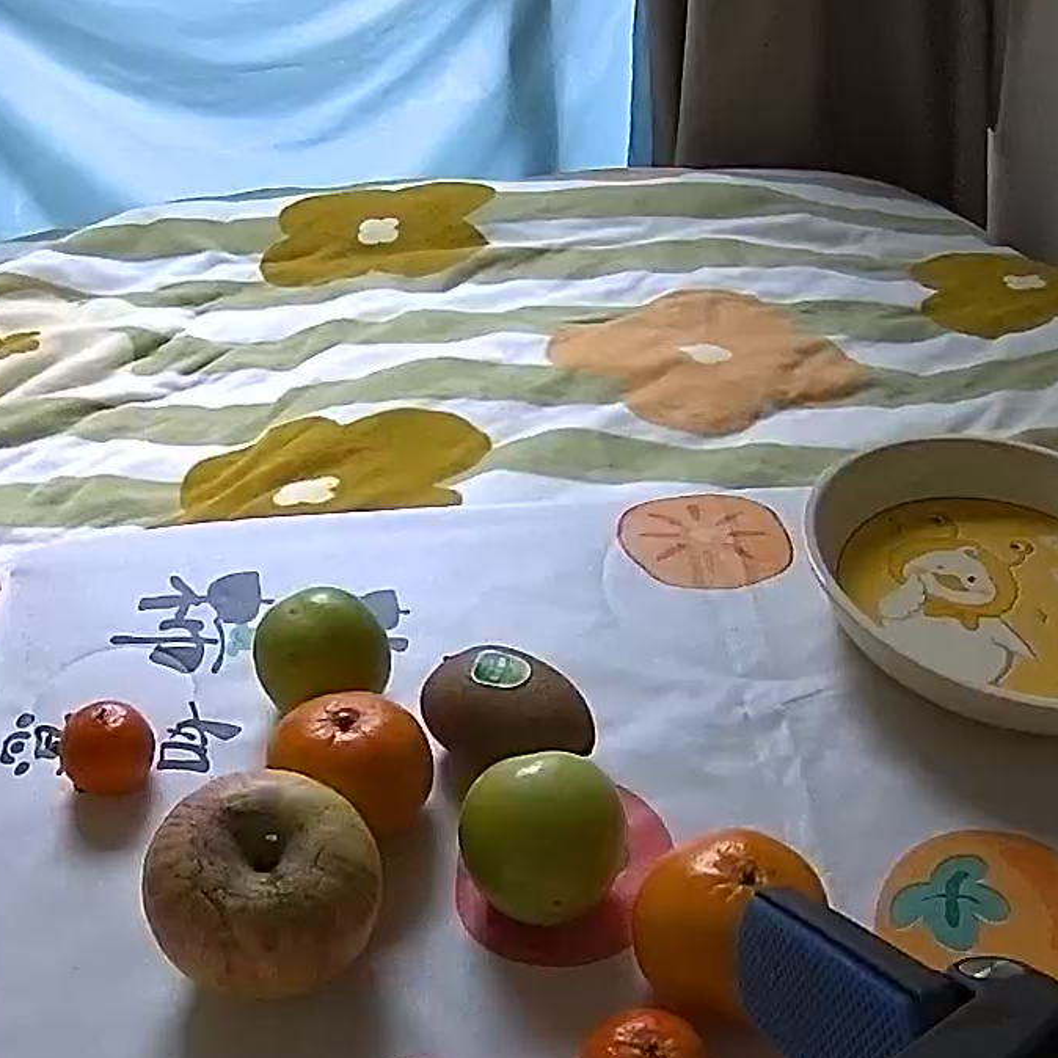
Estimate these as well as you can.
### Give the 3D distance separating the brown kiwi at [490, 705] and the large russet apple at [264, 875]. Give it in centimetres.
approximately 11.5 centimetres

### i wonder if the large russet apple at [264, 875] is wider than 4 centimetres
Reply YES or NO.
YES

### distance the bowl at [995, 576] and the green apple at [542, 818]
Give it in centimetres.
approximately 27.4 centimetres

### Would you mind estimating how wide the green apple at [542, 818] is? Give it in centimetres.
approximately 5.2 centimetres

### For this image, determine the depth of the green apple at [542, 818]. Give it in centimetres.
approximately 35.6 centimetres

